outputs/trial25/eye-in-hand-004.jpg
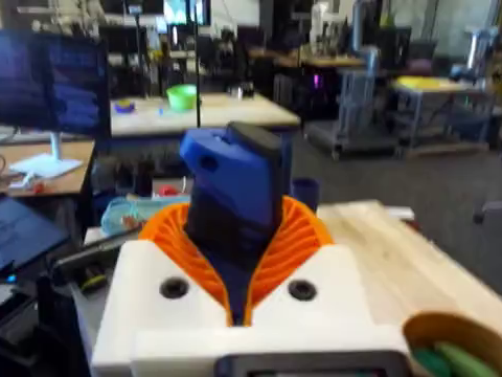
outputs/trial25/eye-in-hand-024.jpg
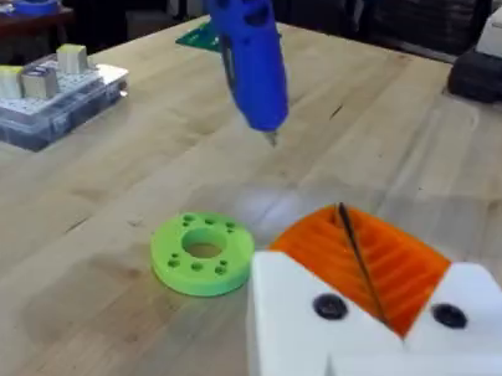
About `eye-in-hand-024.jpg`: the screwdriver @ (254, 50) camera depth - 1.0 feet.
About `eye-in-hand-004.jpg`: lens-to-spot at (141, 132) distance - 6.7 feet.
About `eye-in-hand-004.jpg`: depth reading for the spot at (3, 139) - 6.2 feet.
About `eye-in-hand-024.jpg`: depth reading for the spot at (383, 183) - 1.7 feet.
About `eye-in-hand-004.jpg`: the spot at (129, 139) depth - 6.7 feet.
